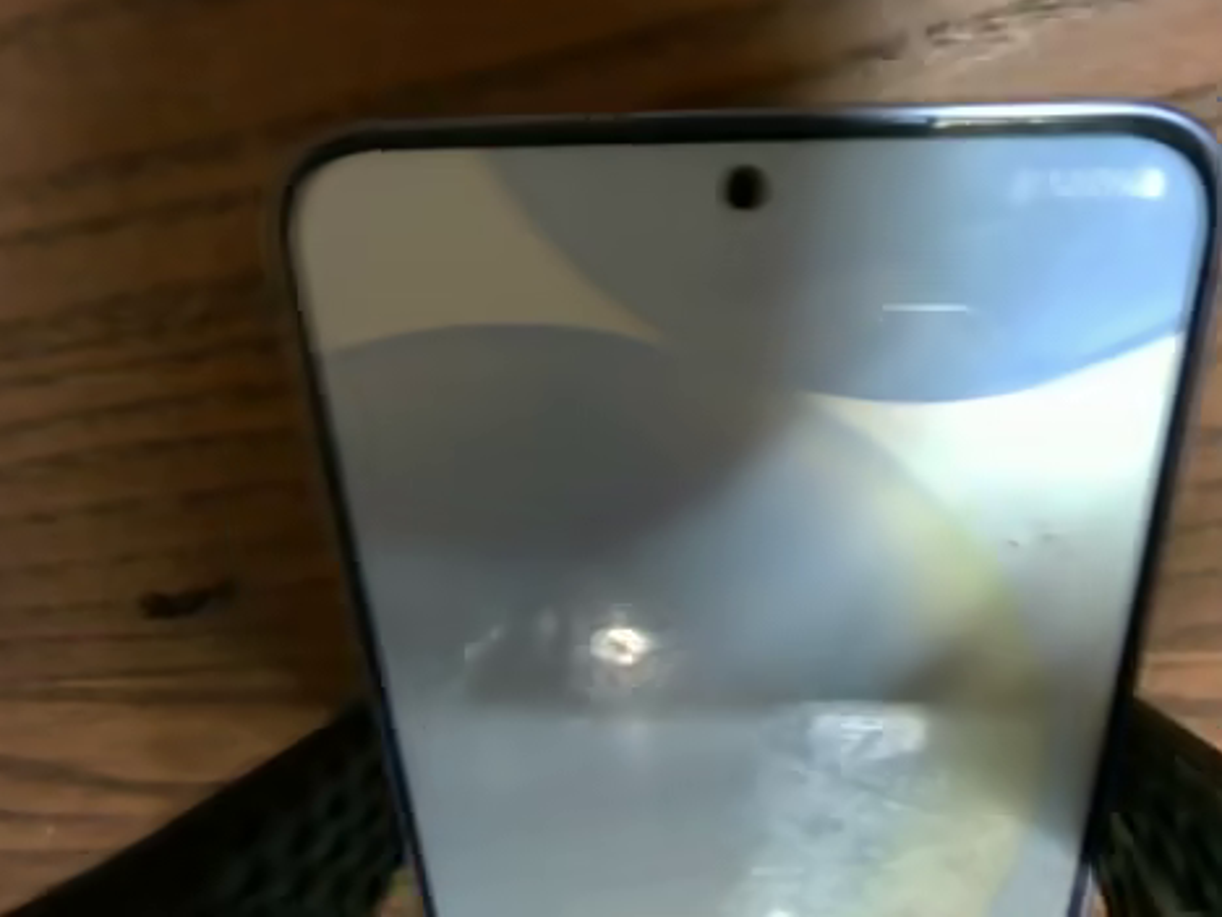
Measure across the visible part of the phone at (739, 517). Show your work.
Real span ≈ 7.3 cm
Edges: (337, 527), (1162, 507)
Span in pixels = √((1162 − 337)² + (527 − 507)²) = 825 px
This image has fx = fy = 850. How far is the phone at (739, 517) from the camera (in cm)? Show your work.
Distance = focal length × real span ÷ span in pixels = 850 × 7.3 ÷ 825 = 7.5 cm
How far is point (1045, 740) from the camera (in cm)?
8.3
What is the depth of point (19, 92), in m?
0.069
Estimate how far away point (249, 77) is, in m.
0.069
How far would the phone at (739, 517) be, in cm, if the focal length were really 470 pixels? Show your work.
Distance = focal length × real span ÷ span in pixels = 470 × 7.3 ÷ 825 = 4.2 cm
